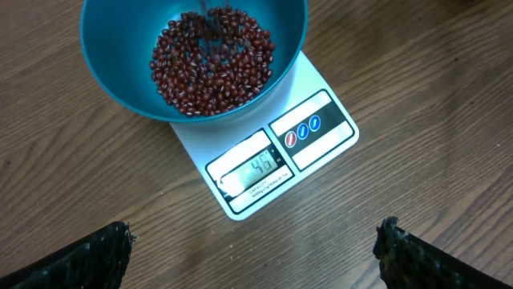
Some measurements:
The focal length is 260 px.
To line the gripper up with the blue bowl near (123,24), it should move 4.6 in to the left and 2.7 in up.
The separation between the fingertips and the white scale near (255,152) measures 6.2 in.
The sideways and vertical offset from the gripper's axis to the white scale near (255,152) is 0.1 in to the left and 1.7 in down.
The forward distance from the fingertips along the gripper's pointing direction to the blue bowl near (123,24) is 6.9 in.
